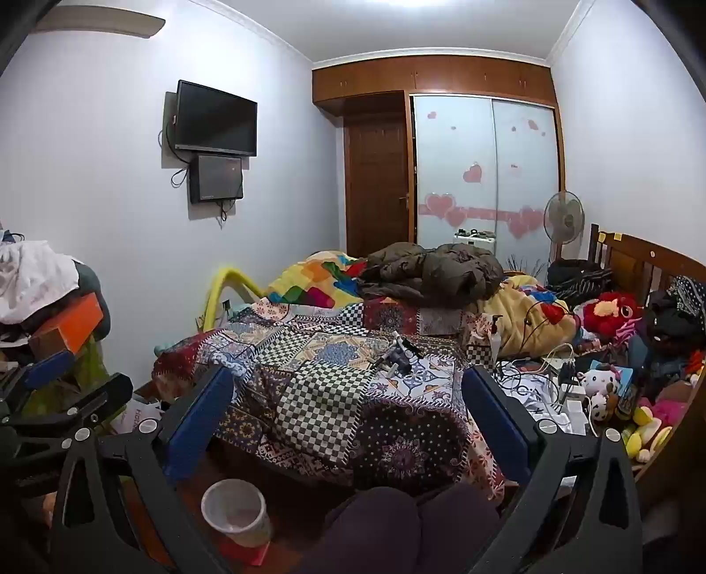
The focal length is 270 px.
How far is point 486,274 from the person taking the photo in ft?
3.007

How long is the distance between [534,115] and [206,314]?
3.229 metres

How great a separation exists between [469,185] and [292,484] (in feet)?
8.412

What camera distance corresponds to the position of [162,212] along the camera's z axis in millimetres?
1179

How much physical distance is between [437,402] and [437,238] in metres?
2.163

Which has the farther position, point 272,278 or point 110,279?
point 272,278

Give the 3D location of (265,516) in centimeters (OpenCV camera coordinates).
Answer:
(-20.7, 58.9, 51.3)

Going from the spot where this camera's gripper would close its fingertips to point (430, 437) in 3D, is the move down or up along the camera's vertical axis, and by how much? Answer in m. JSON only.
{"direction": "down", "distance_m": 0.273}

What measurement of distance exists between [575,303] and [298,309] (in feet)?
4.752

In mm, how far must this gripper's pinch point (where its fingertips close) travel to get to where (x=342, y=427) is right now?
520

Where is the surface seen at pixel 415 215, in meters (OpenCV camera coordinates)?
(0.676, -0.728, 2.465)

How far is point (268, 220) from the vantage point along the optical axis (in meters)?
2.086

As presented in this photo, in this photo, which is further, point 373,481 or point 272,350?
point 272,350

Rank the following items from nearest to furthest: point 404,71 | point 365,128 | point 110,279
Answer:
point 110,279
point 404,71
point 365,128

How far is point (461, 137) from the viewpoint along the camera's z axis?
2.072 metres

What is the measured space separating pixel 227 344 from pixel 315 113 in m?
2.732

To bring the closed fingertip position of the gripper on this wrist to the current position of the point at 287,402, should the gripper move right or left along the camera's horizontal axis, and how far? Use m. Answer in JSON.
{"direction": "left", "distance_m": 0.138}

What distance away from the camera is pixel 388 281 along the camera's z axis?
107.8 cm

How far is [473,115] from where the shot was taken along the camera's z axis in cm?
195.4

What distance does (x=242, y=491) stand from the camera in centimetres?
60.6

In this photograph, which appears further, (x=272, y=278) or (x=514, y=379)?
(x=272, y=278)

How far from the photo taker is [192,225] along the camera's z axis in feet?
4.561

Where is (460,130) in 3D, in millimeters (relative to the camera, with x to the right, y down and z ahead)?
(1083, -1512, 2047)

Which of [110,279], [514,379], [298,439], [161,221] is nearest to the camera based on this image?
[298,439]

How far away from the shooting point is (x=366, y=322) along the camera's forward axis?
100.3 cm

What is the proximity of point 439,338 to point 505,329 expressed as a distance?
0.246 m

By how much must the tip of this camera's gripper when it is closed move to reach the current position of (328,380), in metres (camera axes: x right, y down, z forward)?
(-0.040, 0.183, 0.521)
